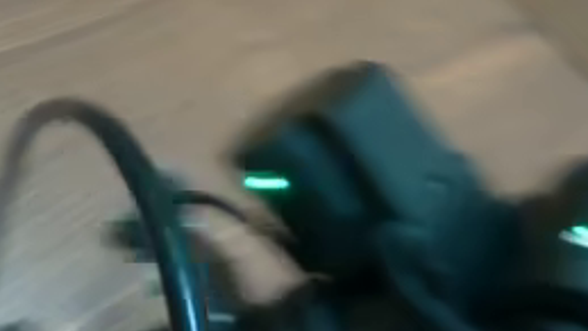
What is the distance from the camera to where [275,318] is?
301mm

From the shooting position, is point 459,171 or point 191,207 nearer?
point 459,171

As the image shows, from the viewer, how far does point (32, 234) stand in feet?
1.65

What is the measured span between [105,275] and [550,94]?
538 mm

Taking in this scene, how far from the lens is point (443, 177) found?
275 millimetres

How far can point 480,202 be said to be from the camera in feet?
0.93

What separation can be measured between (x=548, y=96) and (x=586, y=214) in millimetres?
616

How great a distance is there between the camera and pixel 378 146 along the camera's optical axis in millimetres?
259

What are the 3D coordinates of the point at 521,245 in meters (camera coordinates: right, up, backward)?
(0.073, -0.026, -0.247)

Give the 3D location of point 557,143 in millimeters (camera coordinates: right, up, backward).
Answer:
(266, 21, -788)

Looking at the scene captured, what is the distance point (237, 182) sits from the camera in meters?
0.60

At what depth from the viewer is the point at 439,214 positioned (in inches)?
10.52

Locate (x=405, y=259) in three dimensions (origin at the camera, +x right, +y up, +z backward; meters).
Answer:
(0.038, -0.033, -0.260)

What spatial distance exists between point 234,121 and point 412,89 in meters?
0.20

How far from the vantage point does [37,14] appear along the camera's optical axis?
1.978ft

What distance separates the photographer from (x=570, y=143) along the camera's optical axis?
0.80 m

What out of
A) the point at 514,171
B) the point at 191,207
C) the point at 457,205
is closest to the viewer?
the point at 457,205

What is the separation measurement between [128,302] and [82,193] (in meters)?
0.09

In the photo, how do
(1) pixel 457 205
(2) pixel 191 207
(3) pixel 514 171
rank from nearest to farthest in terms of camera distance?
(1) pixel 457 205 < (2) pixel 191 207 < (3) pixel 514 171

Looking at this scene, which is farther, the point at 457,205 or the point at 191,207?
the point at 191,207

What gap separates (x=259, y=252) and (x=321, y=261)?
0.29 meters

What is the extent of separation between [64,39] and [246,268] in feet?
0.80

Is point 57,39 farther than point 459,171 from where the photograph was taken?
Yes
